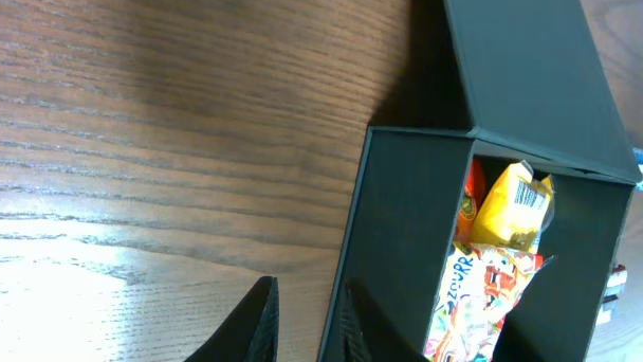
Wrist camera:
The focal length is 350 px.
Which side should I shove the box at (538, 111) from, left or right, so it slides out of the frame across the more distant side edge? right
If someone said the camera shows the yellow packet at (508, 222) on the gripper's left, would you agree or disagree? disagree
